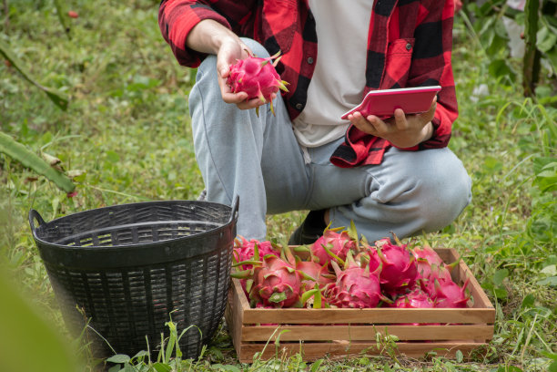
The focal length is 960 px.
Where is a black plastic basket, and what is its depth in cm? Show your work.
Location: (140, 271)
Endpoints: (47, 271), (229, 271)
Size in the image = 229 - 47 = 182 px
Physical size ≈ 31.1 cm
Distance from the camera = focal length · physical size / size in the image = 960 · 31.1 / 182 = 164.0 cm
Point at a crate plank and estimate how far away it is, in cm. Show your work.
Location: (369, 332)
Endpoints: (243, 334), (492, 332)
Size in the image = √((492 - 243)² + (334 - 332)²) = 249 px
Physical size ≈ 44.6 cm
Distance from the camera = focal length · physical size / size in the image = 960 · 44.6 / 249 = 172.0 cm
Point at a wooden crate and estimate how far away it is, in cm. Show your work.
Location: (361, 326)
Endpoints: (230, 332), (494, 319)
Size in the image = √((494 - 230)² + (332 - 319)²) = 264 px
Physical size ≈ 47.3 cm
Distance from the camera = focal length · physical size / size in the image = 960 · 47.3 / 264 = 172.0 cm
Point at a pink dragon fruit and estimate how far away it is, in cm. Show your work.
Location: (354, 286)
Endpoints: (328, 284), (390, 301)
Size in the image = √((390 - 328)² + (301 - 284)²) = 64 px
Physical size ≈ 11.8 cm
Distance from the camera = focal length · physical size / size in the image = 960 · 11.8 / 64 = 177.0 cm
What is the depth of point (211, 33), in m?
1.86
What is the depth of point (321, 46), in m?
2.02
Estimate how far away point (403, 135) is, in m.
1.93
